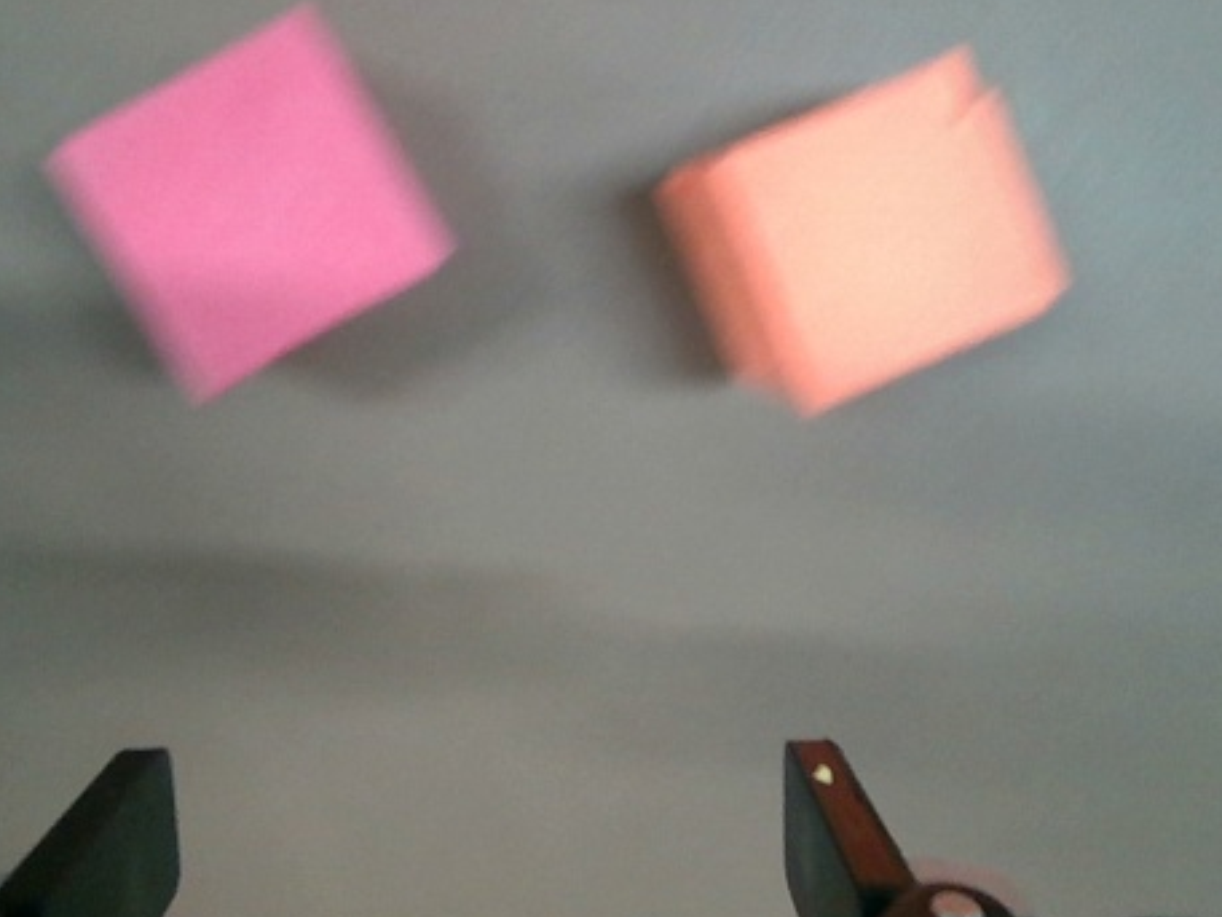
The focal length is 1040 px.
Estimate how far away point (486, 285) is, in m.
0.279
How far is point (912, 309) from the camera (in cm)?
23.0
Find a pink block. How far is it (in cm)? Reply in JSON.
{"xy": [250, 199], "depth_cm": 21.5}
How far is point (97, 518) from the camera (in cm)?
27.7
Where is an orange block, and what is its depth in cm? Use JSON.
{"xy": [861, 239], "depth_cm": 22.8}
